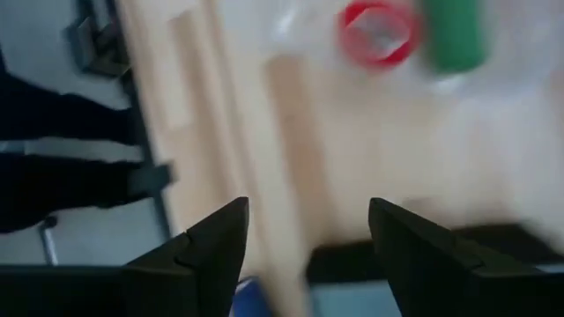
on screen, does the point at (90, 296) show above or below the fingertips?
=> In the photo, the point at (90, 296) is below the fingertips.
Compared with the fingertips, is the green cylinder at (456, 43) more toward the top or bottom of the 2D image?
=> The green cylinder at (456, 43) is closer to the top edge than the fingertips.
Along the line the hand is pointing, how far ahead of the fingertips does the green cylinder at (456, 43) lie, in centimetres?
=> The green cylinder at (456, 43) is 11.5 centimetres ahead.
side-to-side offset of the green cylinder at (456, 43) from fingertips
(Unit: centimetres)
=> I'd say 10.9 centimetres to the right.
